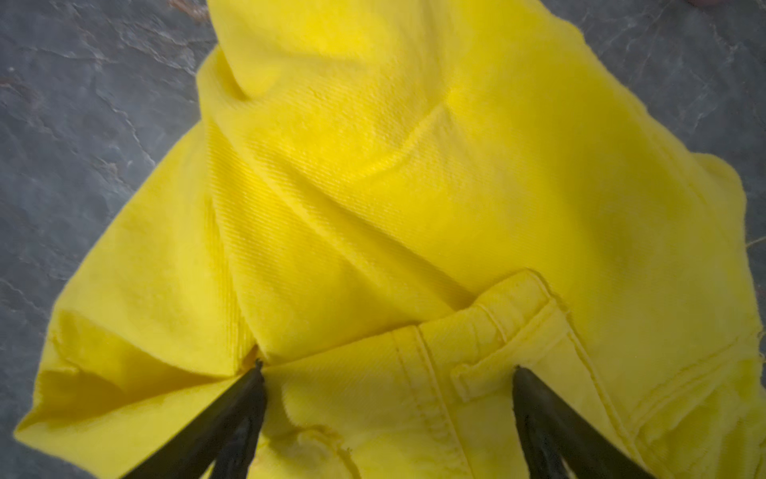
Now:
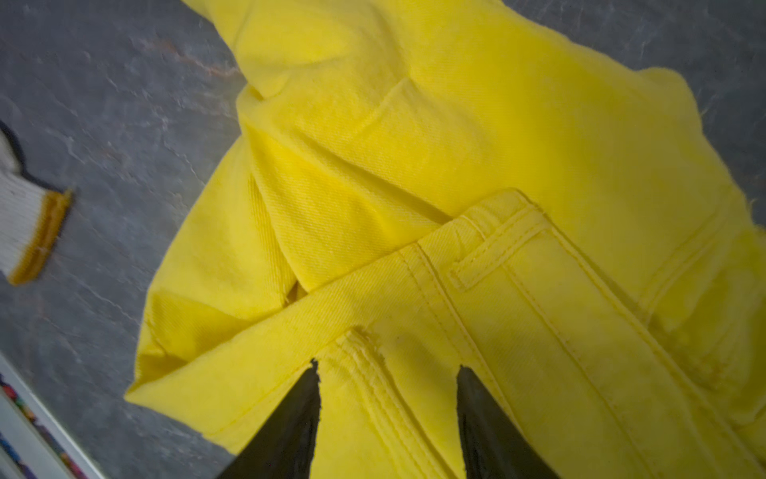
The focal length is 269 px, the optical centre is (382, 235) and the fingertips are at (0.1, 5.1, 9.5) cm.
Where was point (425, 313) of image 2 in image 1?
[414, 422]
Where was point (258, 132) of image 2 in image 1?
[225, 140]
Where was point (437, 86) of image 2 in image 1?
[478, 124]
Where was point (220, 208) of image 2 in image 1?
[165, 214]
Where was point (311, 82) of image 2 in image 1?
[312, 95]
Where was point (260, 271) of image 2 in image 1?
[211, 323]
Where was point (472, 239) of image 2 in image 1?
[490, 338]
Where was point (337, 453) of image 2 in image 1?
out of view
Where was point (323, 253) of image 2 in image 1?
[296, 323]
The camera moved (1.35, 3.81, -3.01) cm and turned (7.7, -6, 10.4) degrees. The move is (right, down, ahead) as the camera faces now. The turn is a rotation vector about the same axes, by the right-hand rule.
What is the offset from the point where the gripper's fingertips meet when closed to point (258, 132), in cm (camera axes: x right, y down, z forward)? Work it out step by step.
Same point in image 1: (225, 140)
Lens distortion: small
With the camera's turn undone = (225, 140) rotated by (-7.7, 6, -10.4) degrees = (255, 207)
Shift in y = 207 - 132 = 75 px
Pixels from centre = 207 - 235 = -28 px
Depth = (focal length * move down - pixels from centre * move ahead) / shift = (269 * 3.81 - (-28) * (-3.01)) / 75 = (1024.89 - 84.28) / 75 = 940.61 / 75 = 12.5 cm
Right of the camera: about -5.8 cm
Down from the camera: about -4.4 cm
Offset = (right, down, depth) - fingertips = (-5.8, -4.4, 12.5) - (0.1, 5.1, 9.5) = (-5.9, -9.5, 3.0) cm
Would the fingertips close on that exact spot? no
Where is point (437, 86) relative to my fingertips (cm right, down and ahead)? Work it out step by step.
Same point in image 1: (478, 124)
Lens distortion: small, but non-square pixels can throw off triangulation
Depth by eye: about 14.1 cm
Right of the camera: about 2.9 cm
Down from the camera: about -7.3 cm
Offset = (right, down, depth) - fingertips = (2.9, -7.3, 14.1) - (0.1, 5.1, 9.5) = (2.8, -12.4, 4.6) cm
Would the fingertips close on that exact spot? no
